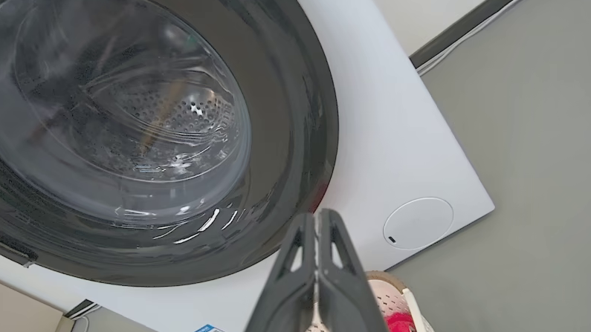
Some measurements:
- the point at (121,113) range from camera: 48.7 cm
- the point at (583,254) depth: 45.1 cm
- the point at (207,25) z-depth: 37.1 cm
